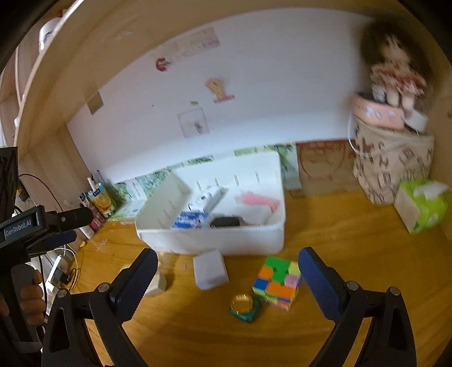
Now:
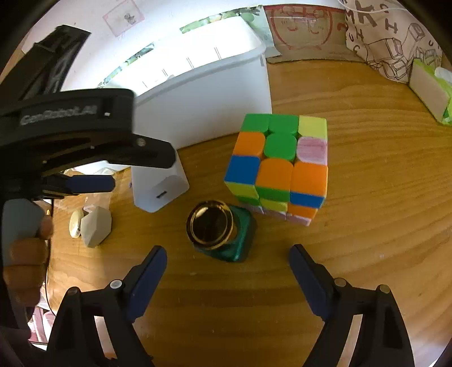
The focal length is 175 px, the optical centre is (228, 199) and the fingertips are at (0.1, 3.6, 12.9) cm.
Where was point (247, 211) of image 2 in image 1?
[258, 299]
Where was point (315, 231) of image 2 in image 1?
[290, 313]
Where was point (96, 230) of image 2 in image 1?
[156, 288]
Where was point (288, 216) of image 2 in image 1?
[278, 305]
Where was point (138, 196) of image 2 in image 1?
[197, 279]
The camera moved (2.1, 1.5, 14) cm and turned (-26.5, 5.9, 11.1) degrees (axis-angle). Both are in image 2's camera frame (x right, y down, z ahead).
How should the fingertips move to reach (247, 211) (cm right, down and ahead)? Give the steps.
Same point in image 1: (258, 299)
Lens distortion: too large to triangulate
Depth by eye ≈ 11.4 cm
Right of the camera = (x − centre x) × depth ÷ focal length = (247 − 228) × 11.4 ÷ 175 = 1.2 cm
Down from the camera = (y − centre y) × depth ÷ focal length = (211 − 199) × 11.4 ÷ 175 = 0.8 cm
Offset = (right, down, depth) − fingertips = (1.2, 0.8, 11.4) − (0.1, 3.6, 12.9) = (1.1, -2.8, -1.5) cm
If I closed now, would that point be between the fingertips? no
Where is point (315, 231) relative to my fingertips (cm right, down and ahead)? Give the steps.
Same point in image 1: (290, 313)
Lens distortion: too large to triangulate
Depth by eye ≈ 11.7 cm
Right of the camera ≈ 6.4 cm
Down from the camera ≈ 2.4 cm
Offset = (right, down, depth) − fingertips = (6.4, 2.4, 11.7) − (0.1, 3.6, 12.9) = (6.3, -1.2, -1.2) cm
If I closed now, would that point be between the fingertips? no
